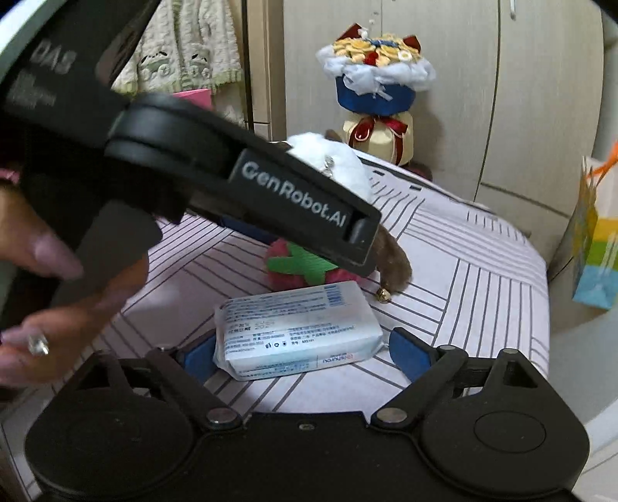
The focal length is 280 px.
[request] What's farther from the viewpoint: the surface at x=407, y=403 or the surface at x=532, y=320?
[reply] The surface at x=532, y=320
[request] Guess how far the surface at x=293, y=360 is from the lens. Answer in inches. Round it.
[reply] 5in
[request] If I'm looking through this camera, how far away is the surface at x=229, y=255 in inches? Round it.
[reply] 9in
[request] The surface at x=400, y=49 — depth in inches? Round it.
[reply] 19in
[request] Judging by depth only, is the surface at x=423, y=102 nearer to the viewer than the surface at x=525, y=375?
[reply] No
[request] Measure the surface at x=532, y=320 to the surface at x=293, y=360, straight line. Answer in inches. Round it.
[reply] 7in
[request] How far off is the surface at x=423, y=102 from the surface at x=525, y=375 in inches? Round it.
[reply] 34in
